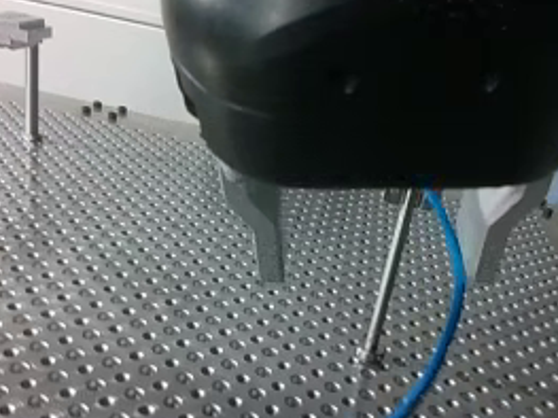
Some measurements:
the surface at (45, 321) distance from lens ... 14.9 in
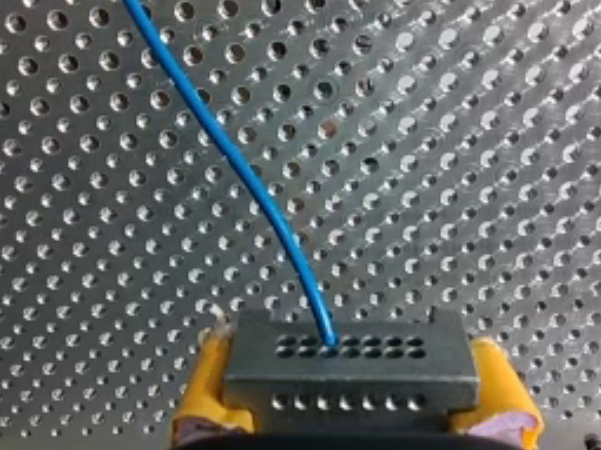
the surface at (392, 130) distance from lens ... 13.8 in
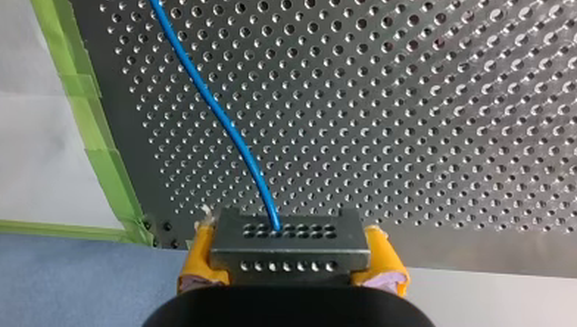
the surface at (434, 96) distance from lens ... 15.1 in
